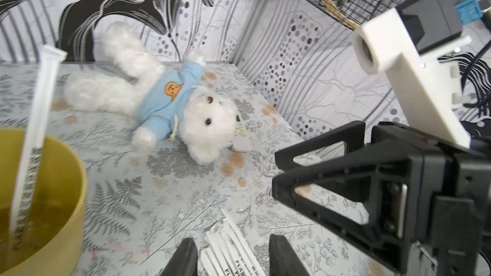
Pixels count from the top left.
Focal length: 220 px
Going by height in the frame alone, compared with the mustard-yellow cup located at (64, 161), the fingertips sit lower.
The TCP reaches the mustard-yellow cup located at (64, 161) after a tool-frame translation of 153 mm to the left, 33 mm down and 101 mm forward.
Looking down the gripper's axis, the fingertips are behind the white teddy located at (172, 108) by 310 mm.
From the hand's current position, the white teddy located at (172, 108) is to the left.
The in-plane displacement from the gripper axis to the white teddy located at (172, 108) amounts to 108 mm to the left and 73 mm down.
